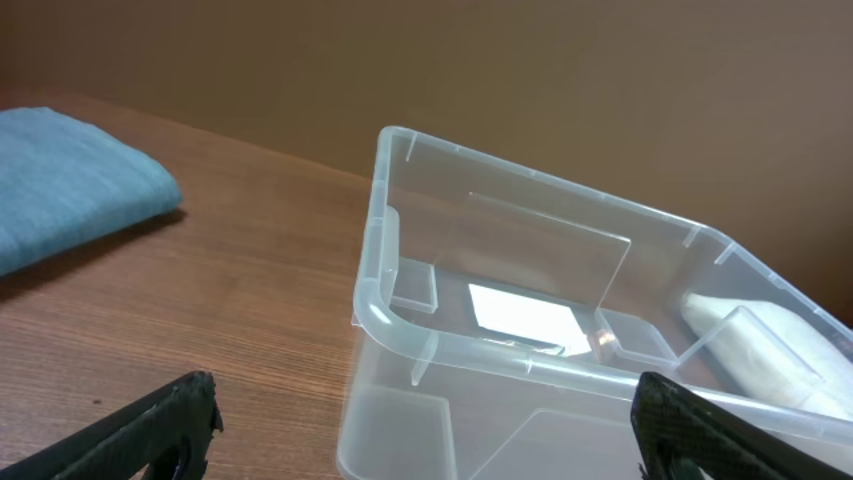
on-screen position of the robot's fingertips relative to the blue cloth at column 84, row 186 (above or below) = below
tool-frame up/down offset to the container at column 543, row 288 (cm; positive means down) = 18.9
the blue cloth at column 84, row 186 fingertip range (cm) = 36.0
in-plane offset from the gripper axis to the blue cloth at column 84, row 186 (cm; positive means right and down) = -26.4, 3.5
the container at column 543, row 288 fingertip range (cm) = 41.1
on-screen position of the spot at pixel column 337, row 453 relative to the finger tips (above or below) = below
